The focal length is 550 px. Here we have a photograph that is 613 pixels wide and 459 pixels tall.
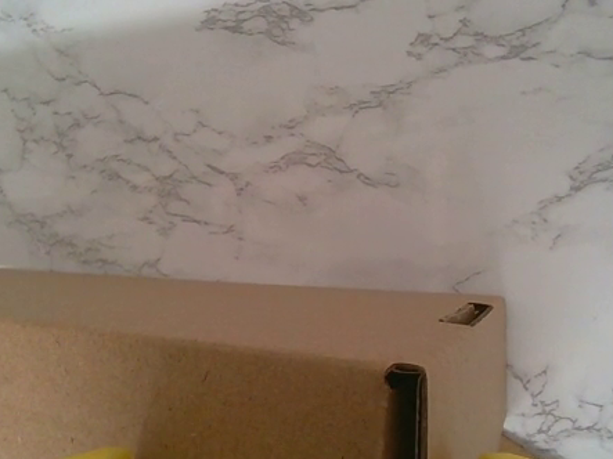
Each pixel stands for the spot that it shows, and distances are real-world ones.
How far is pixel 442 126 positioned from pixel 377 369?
0.592 feet

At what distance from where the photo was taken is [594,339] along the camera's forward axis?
0.204 metres

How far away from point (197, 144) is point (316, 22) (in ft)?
0.279

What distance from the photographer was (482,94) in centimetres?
23.2

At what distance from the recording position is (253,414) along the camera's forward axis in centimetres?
8.4

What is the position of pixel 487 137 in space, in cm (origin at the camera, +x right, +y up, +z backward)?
(7.5, 3.8, -22.9)

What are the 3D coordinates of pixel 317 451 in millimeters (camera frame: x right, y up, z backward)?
(2, -33, -79)

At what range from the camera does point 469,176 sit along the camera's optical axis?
0.230 meters

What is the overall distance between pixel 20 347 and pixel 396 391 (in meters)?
0.081

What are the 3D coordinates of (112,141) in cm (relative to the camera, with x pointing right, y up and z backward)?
(-11.1, 5.0, -31.3)

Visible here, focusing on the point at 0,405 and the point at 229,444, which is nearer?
the point at 229,444

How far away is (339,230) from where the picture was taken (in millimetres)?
251

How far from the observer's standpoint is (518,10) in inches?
9.07

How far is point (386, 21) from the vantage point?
25.3cm

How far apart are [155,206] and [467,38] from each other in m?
0.175

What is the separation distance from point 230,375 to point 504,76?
19.2 centimetres

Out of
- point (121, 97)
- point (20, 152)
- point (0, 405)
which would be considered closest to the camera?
point (0, 405)

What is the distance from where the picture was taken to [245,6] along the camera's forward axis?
28.6cm

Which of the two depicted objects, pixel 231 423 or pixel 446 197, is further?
pixel 446 197

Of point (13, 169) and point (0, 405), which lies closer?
point (0, 405)

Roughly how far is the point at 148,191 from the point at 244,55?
8.8cm

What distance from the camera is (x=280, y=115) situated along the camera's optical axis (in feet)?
0.888

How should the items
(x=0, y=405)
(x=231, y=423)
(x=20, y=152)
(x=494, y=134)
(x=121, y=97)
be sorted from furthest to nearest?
1. (x=20, y=152)
2. (x=121, y=97)
3. (x=494, y=134)
4. (x=0, y=405)
5. (x=231, y=423)
